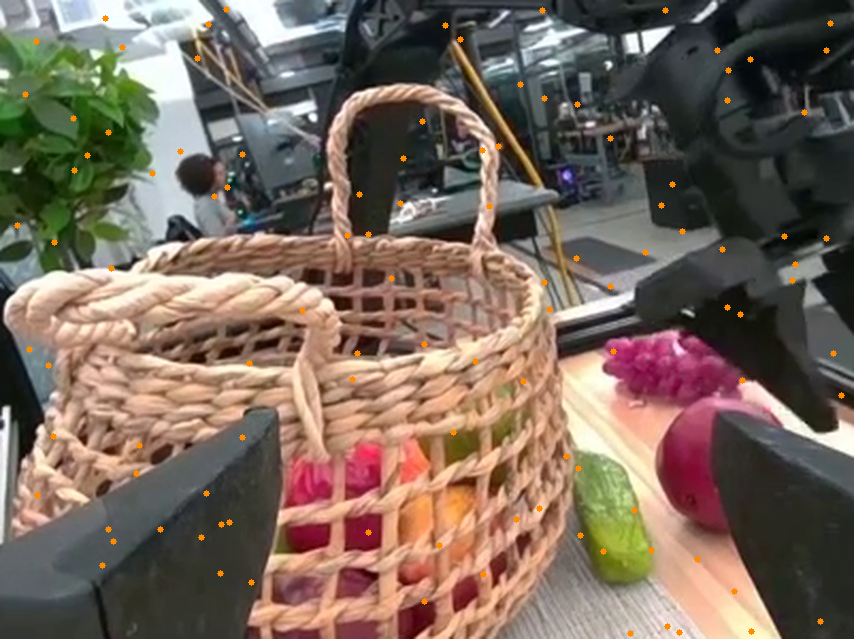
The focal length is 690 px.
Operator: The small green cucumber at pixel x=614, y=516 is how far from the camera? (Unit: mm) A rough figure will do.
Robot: 404 mm.
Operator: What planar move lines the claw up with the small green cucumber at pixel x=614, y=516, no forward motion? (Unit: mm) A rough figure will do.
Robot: Right 88 mm and down 197 mm.
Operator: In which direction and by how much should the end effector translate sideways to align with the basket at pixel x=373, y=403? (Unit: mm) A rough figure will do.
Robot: Left 37 mm.
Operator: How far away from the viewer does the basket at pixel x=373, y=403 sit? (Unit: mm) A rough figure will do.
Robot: 248 mm.
